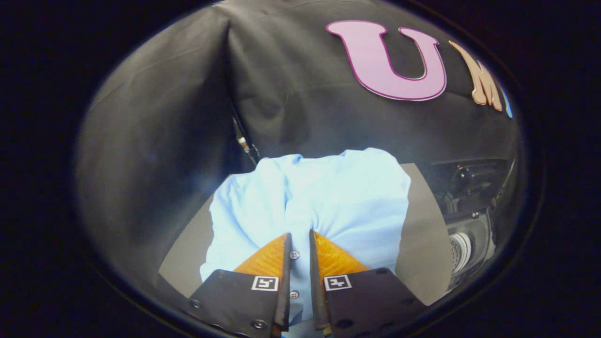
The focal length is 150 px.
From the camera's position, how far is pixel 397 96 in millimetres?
278

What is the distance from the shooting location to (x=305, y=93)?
33.3 centimetres

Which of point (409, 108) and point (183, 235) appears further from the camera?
point (409, 108)

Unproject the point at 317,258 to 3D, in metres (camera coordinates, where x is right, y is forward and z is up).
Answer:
(0.010, 0.092, -0.067)

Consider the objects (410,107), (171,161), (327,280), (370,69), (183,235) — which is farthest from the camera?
(410,107)

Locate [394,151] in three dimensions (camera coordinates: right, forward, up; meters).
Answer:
(0.276, 0.400, 0.081)

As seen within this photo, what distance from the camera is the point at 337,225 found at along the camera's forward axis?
14.4 cm

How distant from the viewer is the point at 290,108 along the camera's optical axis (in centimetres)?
35.6

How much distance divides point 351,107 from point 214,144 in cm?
34.6

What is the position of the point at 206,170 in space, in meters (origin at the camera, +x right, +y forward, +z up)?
(-0.209, 0.287, 0.013)

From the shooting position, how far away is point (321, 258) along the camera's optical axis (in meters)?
0.093

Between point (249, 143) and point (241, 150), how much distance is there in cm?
4.1

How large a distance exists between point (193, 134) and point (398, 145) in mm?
523

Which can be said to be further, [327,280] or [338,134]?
[338,134]

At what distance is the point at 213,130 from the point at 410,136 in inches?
20.12

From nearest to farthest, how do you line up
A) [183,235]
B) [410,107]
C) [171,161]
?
[183,235]
[171,161]
[410,107]

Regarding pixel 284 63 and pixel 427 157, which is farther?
pixel 427 157

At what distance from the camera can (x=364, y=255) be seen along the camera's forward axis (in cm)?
11.1

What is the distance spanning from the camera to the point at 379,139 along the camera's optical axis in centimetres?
38.5

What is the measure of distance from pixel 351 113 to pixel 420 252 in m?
0.370

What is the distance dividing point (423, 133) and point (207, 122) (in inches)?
21.96

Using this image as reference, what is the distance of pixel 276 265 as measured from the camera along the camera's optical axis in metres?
0.084

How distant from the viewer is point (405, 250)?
4.30 inches
